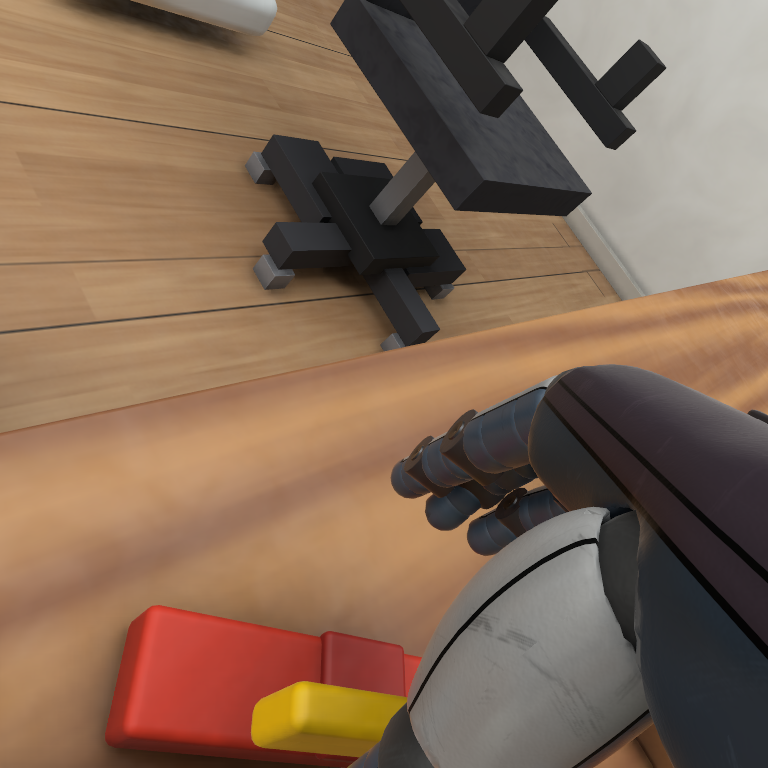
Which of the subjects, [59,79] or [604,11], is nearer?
[59,79]

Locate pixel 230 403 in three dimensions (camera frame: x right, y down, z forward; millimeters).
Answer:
(-58, 7, 243)

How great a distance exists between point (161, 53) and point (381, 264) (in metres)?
0.823

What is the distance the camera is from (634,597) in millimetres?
70

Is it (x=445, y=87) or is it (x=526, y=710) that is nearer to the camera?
(x=526, y=710)

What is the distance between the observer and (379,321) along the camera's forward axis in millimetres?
1616

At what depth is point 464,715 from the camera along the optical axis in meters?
0.076

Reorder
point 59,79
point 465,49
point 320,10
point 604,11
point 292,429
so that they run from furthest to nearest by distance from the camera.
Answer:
point 604,11 > point 320,10 > point 59,79 > point 465,49 > point 292,429

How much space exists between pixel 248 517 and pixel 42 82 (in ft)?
4.811

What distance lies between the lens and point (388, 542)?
25.4 cm

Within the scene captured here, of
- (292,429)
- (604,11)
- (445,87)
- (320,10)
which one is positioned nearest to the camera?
(292,429)

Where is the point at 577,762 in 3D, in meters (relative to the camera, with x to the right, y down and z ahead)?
(0.022, 0.043, 0.073)

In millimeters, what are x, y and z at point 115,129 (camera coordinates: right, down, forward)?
(-585, -555, 1400)

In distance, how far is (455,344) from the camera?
36.1cm

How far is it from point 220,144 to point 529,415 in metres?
1.657

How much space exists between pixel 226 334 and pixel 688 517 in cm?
126.7

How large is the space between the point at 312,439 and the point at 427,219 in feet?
6.238

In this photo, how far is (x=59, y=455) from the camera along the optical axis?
0.635 feet

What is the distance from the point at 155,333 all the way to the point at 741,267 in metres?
2.266

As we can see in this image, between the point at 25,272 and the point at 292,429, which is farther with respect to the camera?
the point at 25,272

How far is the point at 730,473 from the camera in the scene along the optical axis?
66 millimetres

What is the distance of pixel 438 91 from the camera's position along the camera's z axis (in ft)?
3.993

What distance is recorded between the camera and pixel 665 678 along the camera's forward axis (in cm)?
6.1
